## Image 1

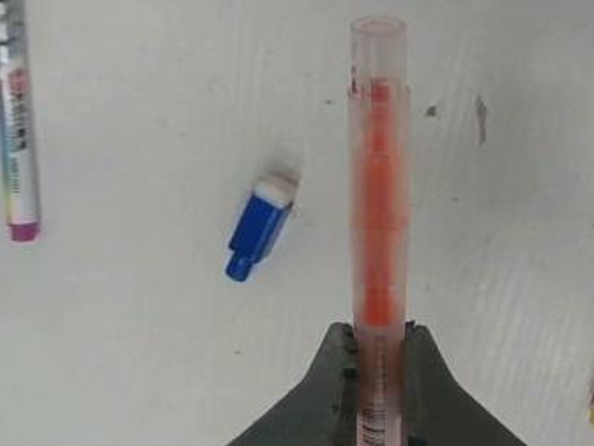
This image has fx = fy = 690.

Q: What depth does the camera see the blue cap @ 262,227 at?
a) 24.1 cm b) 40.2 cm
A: a
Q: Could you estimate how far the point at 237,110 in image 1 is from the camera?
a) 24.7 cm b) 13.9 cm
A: a
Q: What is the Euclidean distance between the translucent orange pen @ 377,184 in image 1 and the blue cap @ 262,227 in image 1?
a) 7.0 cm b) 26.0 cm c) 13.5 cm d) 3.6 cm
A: c
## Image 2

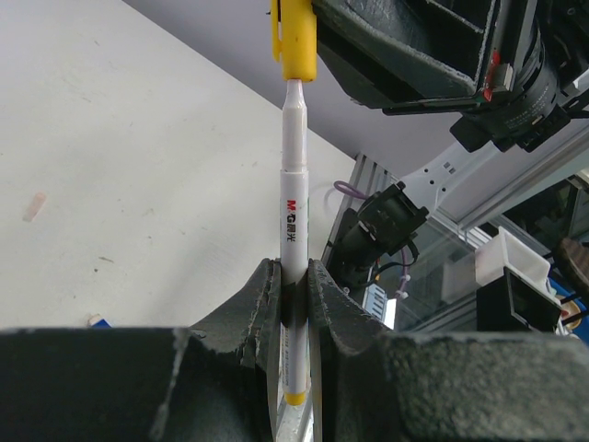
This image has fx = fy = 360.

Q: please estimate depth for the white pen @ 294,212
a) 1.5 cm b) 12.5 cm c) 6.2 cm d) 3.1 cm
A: b
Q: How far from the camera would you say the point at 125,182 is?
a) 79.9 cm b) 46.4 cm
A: b
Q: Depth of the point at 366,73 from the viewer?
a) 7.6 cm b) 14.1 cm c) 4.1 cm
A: b
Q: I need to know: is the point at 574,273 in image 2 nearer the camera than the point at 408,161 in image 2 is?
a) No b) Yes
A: a
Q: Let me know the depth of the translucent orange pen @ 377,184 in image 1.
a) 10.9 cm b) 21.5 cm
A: a
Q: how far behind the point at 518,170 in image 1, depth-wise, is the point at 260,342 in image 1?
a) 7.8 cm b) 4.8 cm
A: b
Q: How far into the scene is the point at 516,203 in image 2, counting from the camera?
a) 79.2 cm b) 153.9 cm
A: a
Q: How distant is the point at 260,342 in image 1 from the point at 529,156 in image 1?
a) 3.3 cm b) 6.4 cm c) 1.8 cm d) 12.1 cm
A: d
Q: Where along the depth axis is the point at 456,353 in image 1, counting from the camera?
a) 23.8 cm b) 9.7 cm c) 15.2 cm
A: a
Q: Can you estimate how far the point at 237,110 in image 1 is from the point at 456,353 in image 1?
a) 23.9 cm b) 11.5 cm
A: b
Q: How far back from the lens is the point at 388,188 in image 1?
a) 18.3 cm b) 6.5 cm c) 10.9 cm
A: c
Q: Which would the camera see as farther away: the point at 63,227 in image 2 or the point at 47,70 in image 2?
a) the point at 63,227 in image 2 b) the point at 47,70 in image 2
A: b
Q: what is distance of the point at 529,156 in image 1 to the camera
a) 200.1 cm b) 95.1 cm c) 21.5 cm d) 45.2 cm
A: c
